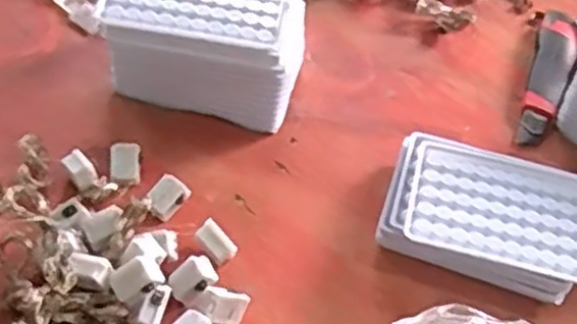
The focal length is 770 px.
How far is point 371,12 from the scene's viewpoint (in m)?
0.704

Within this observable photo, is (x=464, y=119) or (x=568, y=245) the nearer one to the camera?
(x=568, y=245)

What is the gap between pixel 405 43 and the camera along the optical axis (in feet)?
2.232

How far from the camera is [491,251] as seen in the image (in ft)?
1.579

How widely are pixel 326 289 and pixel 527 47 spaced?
33.1 cm

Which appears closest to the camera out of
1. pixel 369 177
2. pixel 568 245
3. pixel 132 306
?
pixel 132 306

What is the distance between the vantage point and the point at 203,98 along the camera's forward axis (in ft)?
1.846

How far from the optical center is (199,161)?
551 millimetres

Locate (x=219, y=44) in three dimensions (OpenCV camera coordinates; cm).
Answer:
(-4.7, -8.1, 53.5)

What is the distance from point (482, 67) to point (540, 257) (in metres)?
0.230

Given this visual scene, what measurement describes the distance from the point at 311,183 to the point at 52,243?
0.189 m

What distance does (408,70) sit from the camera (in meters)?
0.653

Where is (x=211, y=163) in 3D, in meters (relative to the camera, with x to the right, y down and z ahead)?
(-0.055, 0.001, 0.551)

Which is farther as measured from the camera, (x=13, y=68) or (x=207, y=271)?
(x=13, y=68)

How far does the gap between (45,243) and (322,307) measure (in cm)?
17.3

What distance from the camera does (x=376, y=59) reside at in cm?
66.1

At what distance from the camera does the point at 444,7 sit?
694 millimetres

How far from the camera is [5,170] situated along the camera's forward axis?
20.55 inches

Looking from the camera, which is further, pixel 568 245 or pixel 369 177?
pixel 369 177

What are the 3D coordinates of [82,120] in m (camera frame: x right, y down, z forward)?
(-0.150, -0.030, 0.562)

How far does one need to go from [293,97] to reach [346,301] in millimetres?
185

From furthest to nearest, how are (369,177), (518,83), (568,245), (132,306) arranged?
(518,83) > (369,177) > (568,245) > (132,306)

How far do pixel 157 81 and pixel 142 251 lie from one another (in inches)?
6.27
